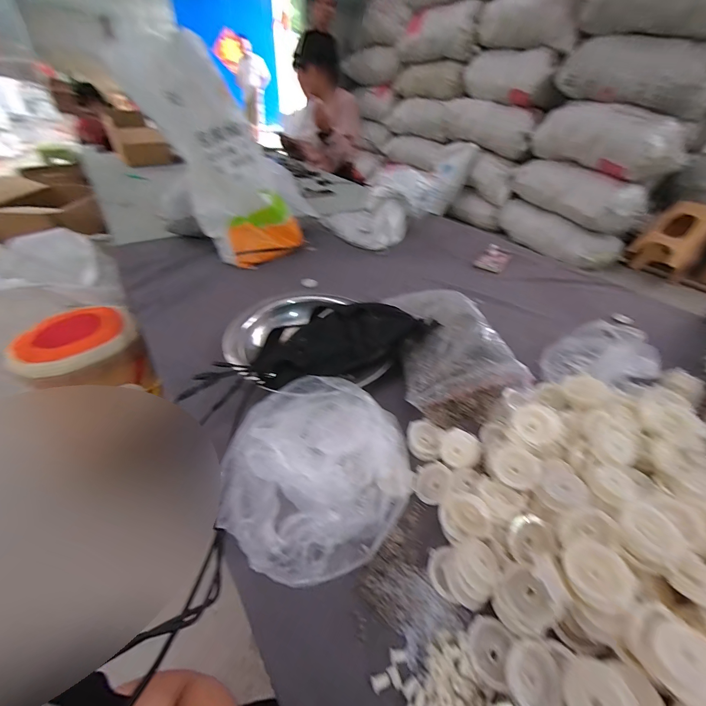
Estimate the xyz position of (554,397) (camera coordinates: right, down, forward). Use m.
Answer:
(0.338, 0.074, 0.561)

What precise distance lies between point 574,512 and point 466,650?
0.179 metres

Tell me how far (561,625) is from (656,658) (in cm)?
9.2

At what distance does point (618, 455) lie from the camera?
0.448 metres

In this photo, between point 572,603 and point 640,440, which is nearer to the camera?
point 572,603

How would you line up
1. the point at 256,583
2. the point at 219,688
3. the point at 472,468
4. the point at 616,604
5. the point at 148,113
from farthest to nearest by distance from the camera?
the point at 148,113 > the point at 472,468 > the point at 256,583 > the point at 616,604 > the point at 219,688

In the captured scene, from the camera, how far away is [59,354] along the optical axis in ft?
3.160

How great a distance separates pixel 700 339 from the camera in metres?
0.893

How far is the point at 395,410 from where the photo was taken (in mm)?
596

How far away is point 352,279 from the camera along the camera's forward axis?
106.9 centimetres

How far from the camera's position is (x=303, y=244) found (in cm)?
109.1

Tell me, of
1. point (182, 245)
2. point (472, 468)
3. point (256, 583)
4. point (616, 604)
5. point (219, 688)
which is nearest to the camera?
point (219, 688)

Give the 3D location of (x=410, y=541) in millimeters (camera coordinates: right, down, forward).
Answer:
(70, 230, 409)

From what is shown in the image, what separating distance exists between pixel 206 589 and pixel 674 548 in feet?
1.524

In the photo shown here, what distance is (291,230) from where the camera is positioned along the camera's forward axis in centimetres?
100.8

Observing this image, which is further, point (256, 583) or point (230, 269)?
point (230, 269)

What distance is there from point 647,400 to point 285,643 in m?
0.615

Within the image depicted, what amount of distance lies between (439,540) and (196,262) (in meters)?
0.938

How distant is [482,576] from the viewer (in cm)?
36.0

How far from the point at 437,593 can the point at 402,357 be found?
339 millimetres

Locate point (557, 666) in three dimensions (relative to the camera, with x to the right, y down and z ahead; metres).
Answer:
(0.190, 0.291, 0.311)

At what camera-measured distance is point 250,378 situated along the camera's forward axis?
0.521 m

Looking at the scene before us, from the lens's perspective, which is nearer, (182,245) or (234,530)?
(234,530)
